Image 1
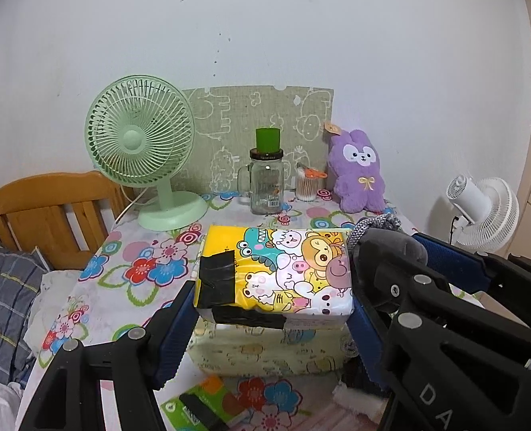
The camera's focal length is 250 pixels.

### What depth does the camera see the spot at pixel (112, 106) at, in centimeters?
33.1

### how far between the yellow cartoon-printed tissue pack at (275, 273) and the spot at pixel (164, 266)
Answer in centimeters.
34.7

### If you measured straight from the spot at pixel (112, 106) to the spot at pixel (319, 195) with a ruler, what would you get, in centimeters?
53.7

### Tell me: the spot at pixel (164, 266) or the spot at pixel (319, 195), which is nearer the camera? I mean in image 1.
spot at pixel (164, 266)

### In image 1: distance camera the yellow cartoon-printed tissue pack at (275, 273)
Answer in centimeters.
11.3

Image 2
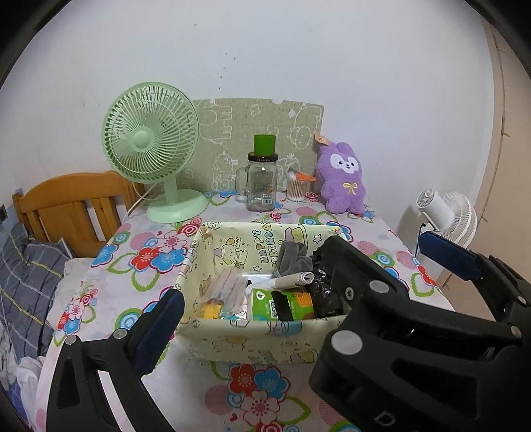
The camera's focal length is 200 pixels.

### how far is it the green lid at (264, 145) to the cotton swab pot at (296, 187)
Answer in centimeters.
16.6

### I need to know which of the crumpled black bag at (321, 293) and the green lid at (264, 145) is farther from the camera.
green lid

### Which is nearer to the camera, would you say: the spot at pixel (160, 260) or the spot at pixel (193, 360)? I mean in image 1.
spot at pixel (193, 360)

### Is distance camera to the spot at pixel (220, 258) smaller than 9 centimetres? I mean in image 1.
no

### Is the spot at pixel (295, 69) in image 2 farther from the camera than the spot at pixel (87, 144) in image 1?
yes

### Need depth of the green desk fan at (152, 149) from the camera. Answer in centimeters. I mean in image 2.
32.2

